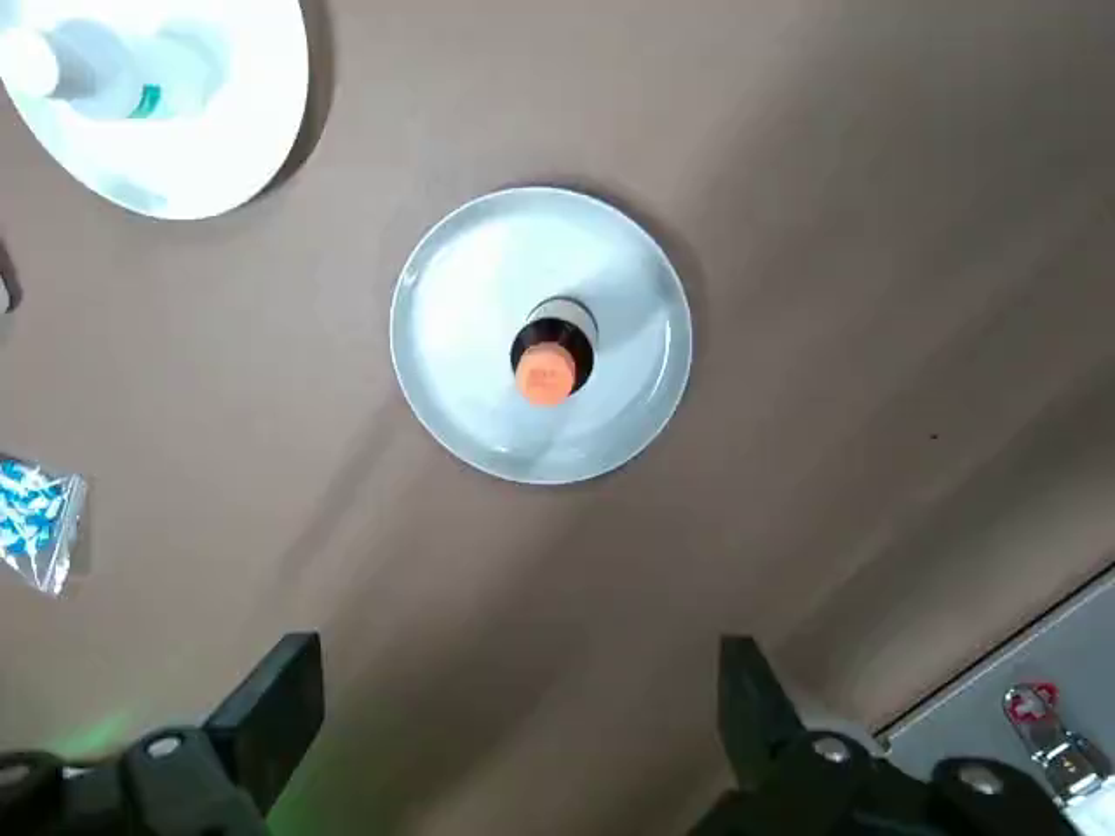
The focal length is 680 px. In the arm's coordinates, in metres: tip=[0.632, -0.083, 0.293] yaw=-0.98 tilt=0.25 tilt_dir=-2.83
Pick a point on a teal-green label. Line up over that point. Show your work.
Teal-green label: at (152, 94)
Going straight down, the gripper lands at: (576, 389)
Gap right in the picture: about -0.225 m
Gap up in the picture: about 0.144 m
Picture right, in the arm's axes = (cos(yaw), sin(yaw)) = (cos(-0.98), sin(-0.98)) = (0.557, -0.830)
Picture up, in the arm's axes = (-sin(yaw), cos(yaw)) = (0.830, 0.557)
Move = gap right * picture right + gap up * picture up = -0.225 * (0.557, -0.830) + 0.144 * (0.830, 0.557) = (-0.006, 0.267) m
Target = tip + move = (0.632, -0.083) + (-0.006, 0.267) = (0.626, 0.184) m
Length of the move = sqrt((-0.006)^2 + 0.267^2) = 0.267 m
Lined up before moving (within 0.02 m)? 0.267 >= 0.02, so no
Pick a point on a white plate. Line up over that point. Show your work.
White plate: at (516, 248)
Going straight down, the gripper lands at: (576, 389)
Gap right in the picture: about -0.041 m
Gap up in the picture: about 0.060 m
Picture right, in the arm's axes = (cos(yaw), sin(yaw)) = (cos(-0.98), sin(-0.98)) = (0.557, -0.830)
Picture up, in the arm's axes = (-sin(yaw), cos(yaw)) = (0.830, 0.557)
Move = gap right * picture right + gap up * picture up = -0.041 * (0.557, -0.830) + 0.060 * (0.830, 0.557) = (0.027, 0.067) m
Target = tip + move = (0.632, -0.083) + (0.027, 0.067) = (0.659, -0.016) m
Length of the move = sqrt(0.027^2 + 0.067^2) = 0.072 m
Lined up before moving (within 0.02 m)? 0.072 >= 0.02, so no
